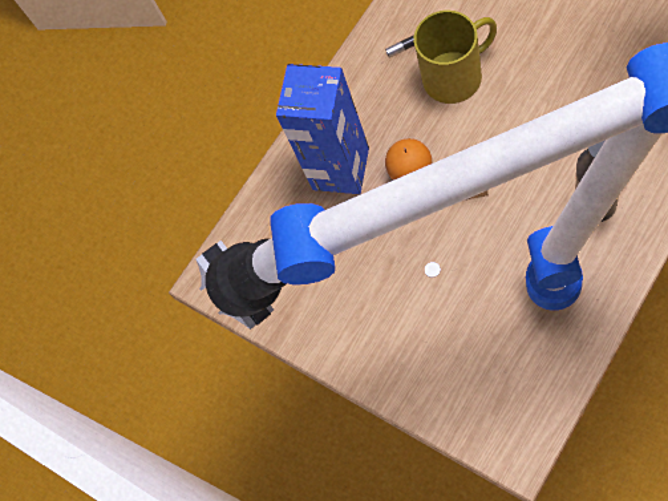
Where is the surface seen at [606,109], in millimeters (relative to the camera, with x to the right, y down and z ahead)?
(233, -121, 869)

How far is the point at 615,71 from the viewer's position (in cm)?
138.2

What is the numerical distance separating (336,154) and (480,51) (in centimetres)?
27.6

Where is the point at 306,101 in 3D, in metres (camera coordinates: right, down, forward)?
(-0.032, -0.173, 1.214)

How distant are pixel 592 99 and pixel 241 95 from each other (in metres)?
1.791

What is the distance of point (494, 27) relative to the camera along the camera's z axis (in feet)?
4.501

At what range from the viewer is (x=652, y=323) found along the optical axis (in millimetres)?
2180

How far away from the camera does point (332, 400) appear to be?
2255 mm

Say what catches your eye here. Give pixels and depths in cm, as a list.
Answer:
- box (323,128): 122.3 cm
- mug (448,45): 142.2 cm

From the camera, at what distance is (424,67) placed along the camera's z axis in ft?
4.436

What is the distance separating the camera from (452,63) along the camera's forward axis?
4.326ft

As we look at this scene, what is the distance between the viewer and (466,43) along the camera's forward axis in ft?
4.591

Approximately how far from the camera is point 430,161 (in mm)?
1344
